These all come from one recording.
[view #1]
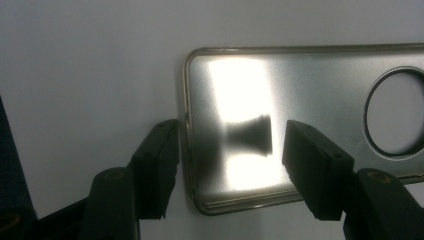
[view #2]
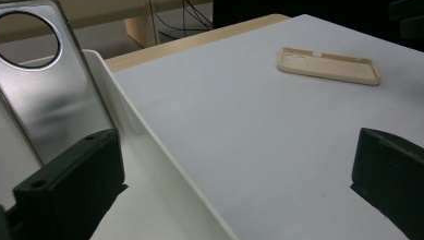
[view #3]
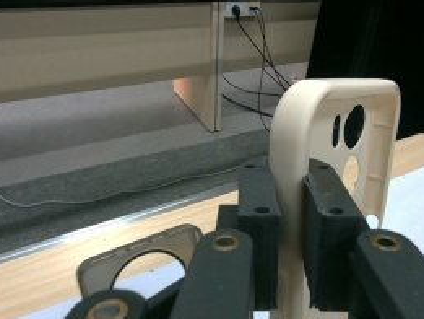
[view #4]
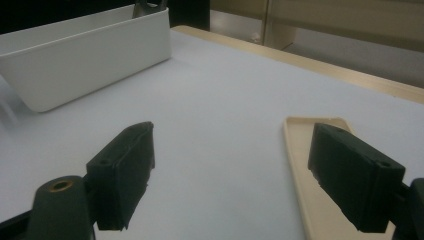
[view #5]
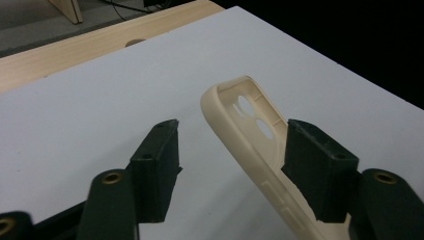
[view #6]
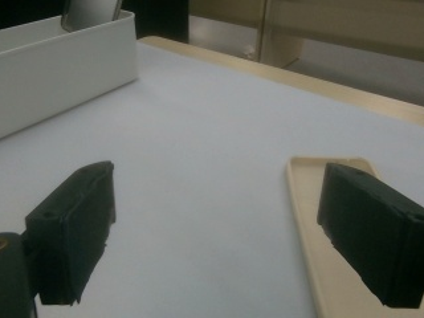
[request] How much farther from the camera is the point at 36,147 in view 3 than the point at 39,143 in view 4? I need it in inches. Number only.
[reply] 60.3
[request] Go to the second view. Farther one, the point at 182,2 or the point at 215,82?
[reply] point at 182,2
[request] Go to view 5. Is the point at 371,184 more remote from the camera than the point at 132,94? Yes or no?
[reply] no
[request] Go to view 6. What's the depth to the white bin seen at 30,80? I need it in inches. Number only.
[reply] 12.5
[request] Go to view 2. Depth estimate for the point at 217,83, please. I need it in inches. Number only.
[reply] 15.1
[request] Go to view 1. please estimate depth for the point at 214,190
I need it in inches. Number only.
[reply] 4.6
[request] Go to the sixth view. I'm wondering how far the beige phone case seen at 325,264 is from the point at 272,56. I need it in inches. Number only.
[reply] 76.7
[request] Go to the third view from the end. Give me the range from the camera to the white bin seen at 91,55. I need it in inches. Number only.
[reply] 13.1
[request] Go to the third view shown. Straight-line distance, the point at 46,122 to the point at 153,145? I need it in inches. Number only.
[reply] 24.7
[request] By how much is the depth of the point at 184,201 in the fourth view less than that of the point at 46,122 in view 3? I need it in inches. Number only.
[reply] 70.6
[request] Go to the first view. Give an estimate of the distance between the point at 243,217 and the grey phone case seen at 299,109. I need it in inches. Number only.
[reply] 2.7
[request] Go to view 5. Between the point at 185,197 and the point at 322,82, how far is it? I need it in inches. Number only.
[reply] 11.4
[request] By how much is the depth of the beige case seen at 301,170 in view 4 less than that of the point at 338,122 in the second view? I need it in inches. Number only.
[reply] 3.3
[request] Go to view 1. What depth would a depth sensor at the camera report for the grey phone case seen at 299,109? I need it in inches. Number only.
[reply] 4.8
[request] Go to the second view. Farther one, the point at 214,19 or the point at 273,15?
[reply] point at 214,19
